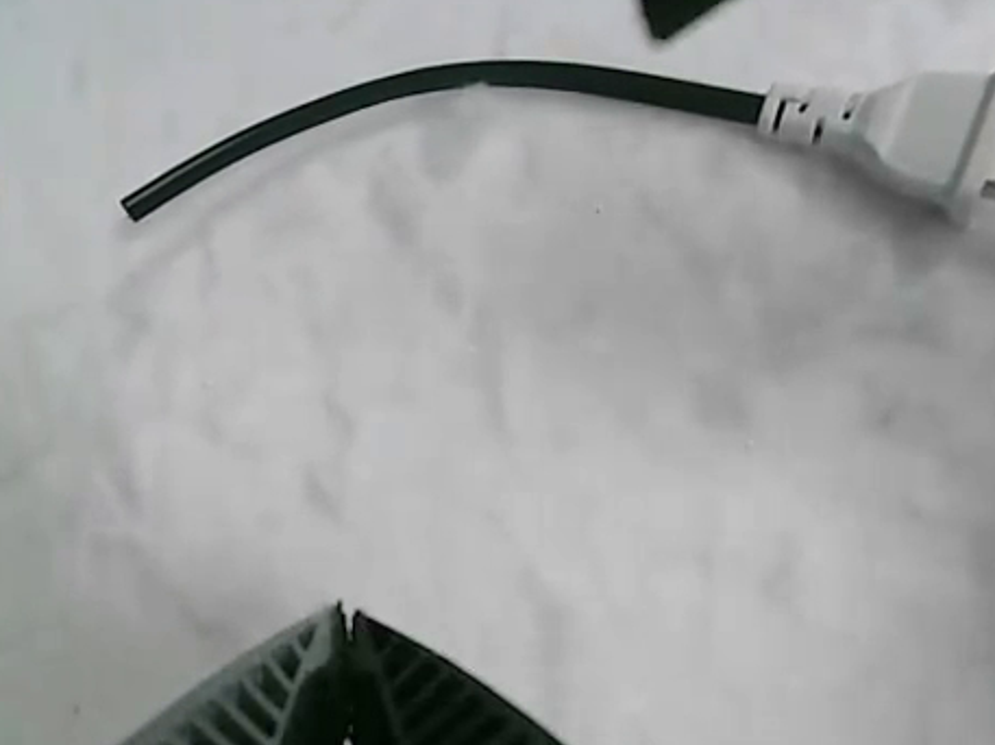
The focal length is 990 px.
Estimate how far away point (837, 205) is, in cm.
14.8
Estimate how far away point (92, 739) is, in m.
0.160
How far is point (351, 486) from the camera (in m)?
0.158
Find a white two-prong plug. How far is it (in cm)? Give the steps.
Location: (924, 131)
Edge pixels: (928, 72), (935, 203)
Size in the image = sqrt((935 - 928)^2 + (203 - 72)^2) = 131 px
Real size ≈ 1.8 cm
Distance = focal length * real size / size in the image = 990 * 1.8 / 131 = 13.6 cm
